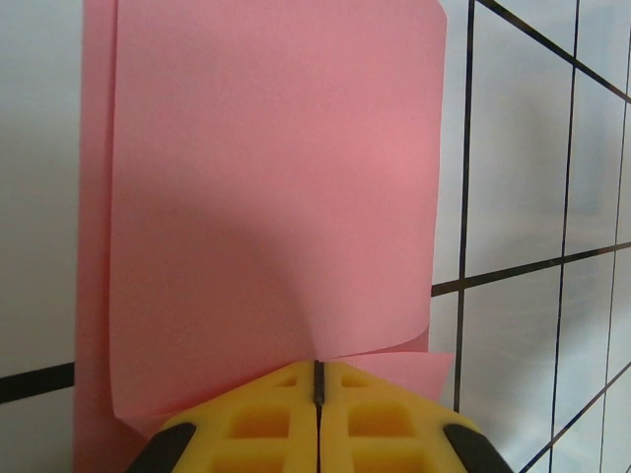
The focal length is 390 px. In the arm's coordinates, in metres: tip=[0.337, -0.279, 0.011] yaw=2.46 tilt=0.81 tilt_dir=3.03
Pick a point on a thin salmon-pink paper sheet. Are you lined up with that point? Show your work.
Thin salmon-pink paper sheet: pixel (261, 133)
Where the gripper would land, going straight down: (310, 376)
Error right in the image ≈ -0.014 m
Error up in the image ≈ 0.057 m
Image right, in the arm's axes = (cos(yaw), sin(yaw)) = (cos(2.46), sin(2.46)) = (-0.777, 0.630)
Image up, in the arm's axes = (-sin(yaw), cos(yaw)) = (-0.630, -0.777)
Move = error right × image right + error up × image up = -0.014 × (-0.777, 0.630) + 0.057 × (-0.630, -0.777) = (-0.025, -0.053) m
Goal = tip + move = (0.337, -0.279) + (-0.025, -0.053) = (0.312, -0.332) m
Distance to move = √((-0.025)² + (-0.053)²) = 0.059 m
Lined up (within 0.02 m)? 0.059 ≥ 0.02, so no
